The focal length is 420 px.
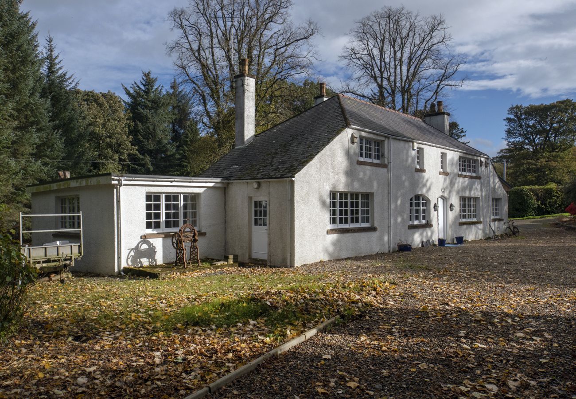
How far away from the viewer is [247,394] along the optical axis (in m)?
4.31

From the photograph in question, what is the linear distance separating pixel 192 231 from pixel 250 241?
2.17m

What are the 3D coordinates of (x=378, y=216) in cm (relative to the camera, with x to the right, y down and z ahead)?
(356, 65, 1662)

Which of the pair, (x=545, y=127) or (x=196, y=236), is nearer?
(x=196, y=236)

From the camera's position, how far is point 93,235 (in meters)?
13.4

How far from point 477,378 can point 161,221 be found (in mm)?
11241

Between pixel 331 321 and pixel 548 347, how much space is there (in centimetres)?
296

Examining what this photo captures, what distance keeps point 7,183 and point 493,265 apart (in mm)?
24203

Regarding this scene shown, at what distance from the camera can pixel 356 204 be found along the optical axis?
52.9 feet

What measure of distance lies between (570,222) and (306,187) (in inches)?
974

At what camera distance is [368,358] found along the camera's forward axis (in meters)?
5.26

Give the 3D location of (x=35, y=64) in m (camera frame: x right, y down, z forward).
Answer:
(-16.87, -9.05, 28.27)

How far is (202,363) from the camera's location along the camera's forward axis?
200 inches

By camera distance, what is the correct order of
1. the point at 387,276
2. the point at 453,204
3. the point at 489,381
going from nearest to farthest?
the point at 489,381 < the point at 387,276 < the point at 453,204

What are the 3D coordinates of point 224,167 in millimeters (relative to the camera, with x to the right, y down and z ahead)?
(-2620, -1324, 17422)

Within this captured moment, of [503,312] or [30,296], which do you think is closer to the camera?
[503,312]

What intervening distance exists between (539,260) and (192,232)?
38.1 ft

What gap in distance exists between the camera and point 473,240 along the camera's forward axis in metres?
23.1

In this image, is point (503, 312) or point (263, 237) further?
point (263, 237)

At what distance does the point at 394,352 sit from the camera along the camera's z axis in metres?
5.46

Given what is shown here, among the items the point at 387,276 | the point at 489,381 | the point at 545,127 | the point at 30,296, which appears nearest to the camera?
the point at 489,381

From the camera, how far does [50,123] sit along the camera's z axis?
28547 mm

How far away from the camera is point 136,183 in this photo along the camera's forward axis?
13.0 m
